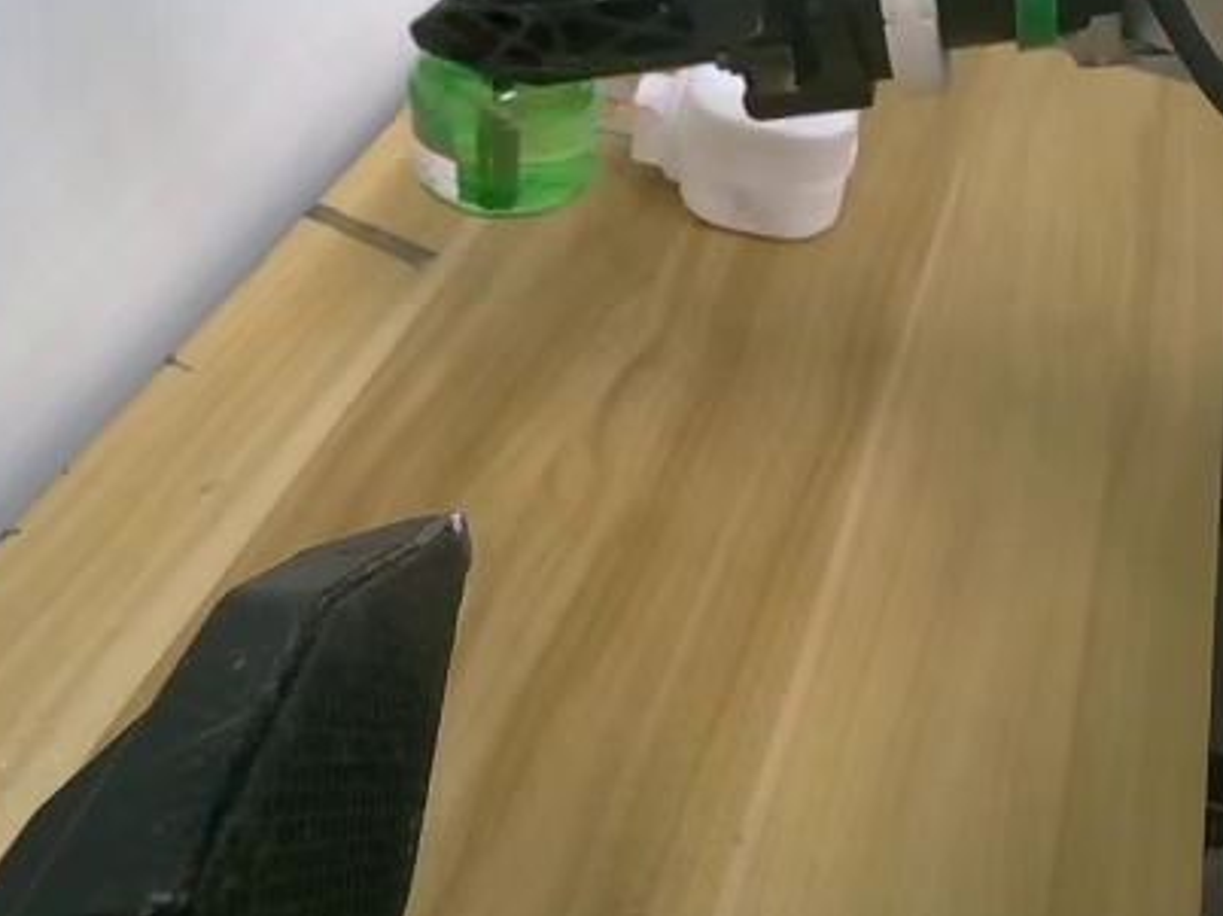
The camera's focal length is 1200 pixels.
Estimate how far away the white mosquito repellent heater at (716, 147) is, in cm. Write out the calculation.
Physical size ≈ 7.8 cm
Edge pixels: (630, 120), (842, 187)
Size in pixels = √((842 − 630)² + (187 − 120)²) = 222 px
Depth = focal length × physical size ÷ size in pixels = 1200 × 7.8 ÷ 222 = 42.2 cm
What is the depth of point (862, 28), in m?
0.235
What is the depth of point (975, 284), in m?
0.395
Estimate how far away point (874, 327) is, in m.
0.376
